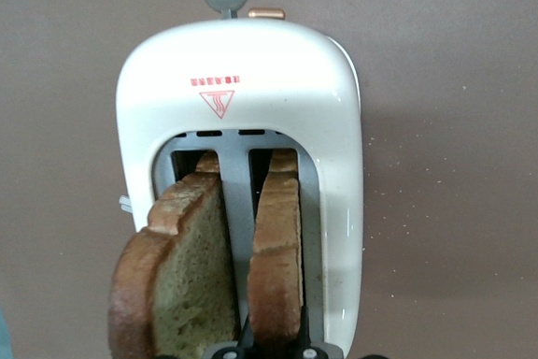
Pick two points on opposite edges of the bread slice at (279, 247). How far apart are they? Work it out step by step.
Real size ≈ 1.8 cm
Endpoints: (253, 247), (300, 247)
Size in the image = 300 - 253 = 47 px
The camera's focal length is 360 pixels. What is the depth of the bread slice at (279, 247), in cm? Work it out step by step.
Distance from the camera = focal length · real size / size in the image = 360 · 1.8 / 47 = 13.8 cm
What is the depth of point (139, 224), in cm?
20.4
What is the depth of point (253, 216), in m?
0.20
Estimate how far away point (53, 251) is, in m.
0.41
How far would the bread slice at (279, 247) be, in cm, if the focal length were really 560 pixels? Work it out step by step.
Distance from the camera = focal length · real size / size in the image = 560 · 1.8 / 47 = 21.4 cm
